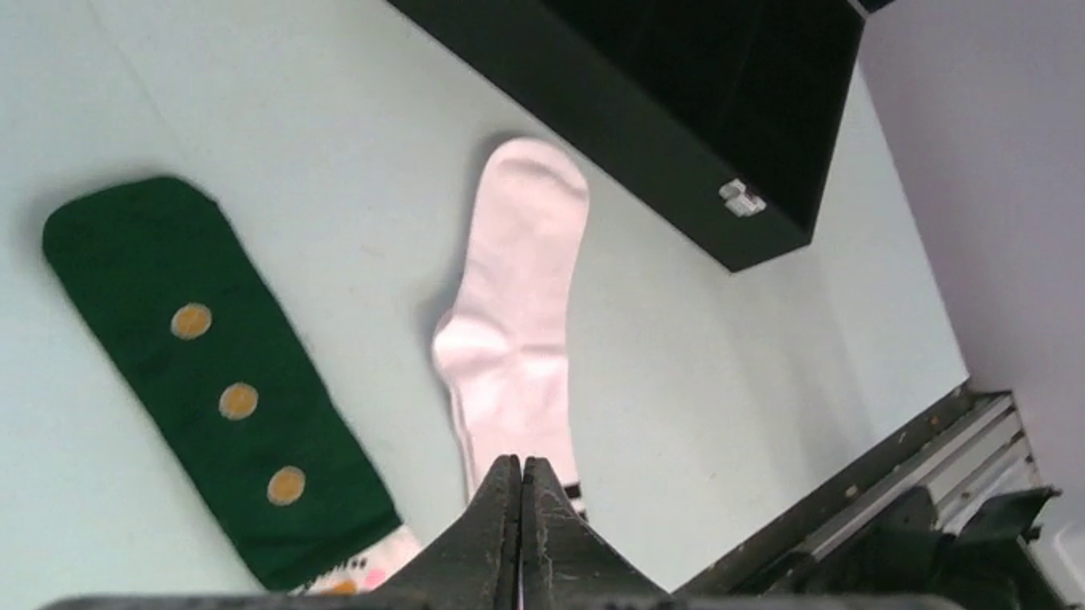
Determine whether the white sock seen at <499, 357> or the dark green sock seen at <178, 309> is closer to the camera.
dark green sock

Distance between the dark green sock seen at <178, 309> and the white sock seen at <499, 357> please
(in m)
0.177

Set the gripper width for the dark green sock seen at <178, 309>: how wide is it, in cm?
7.7

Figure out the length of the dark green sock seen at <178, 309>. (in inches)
8.3

